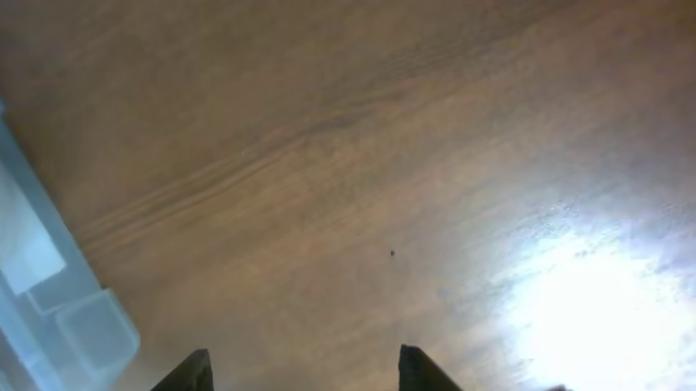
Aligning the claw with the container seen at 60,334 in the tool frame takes 249 millimeters to the left and 210 millimeters down.
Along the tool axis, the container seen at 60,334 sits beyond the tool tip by 260 millimeters.
